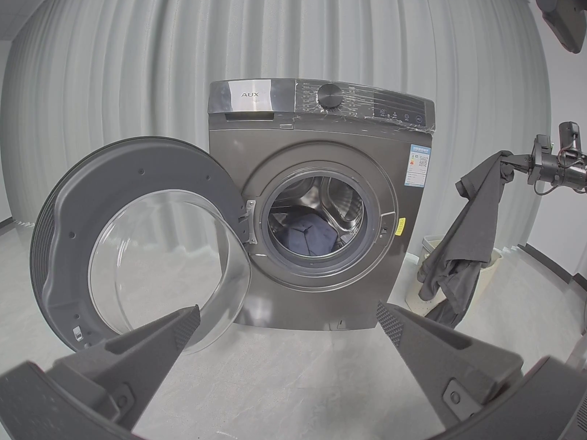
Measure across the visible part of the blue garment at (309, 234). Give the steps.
Actual size: about 20.1 cm
Endpoints: (287, 226), (334, 244)
Apparent size = sqrt((334 - 287)^2 + (244 - 226)^2) = 50 px
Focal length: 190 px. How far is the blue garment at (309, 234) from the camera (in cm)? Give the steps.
Depth = focal length * actual size / apparent size = 190 * 20.1 / 50 = 76.4 cm
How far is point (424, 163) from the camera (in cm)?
42.8
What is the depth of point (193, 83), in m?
0.816
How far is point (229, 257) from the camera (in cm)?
40.0
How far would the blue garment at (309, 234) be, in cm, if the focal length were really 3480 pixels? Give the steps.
Depth = focal length * actual size / apparent size = 3480 * 20.1 / 50 = 1399.0 cm
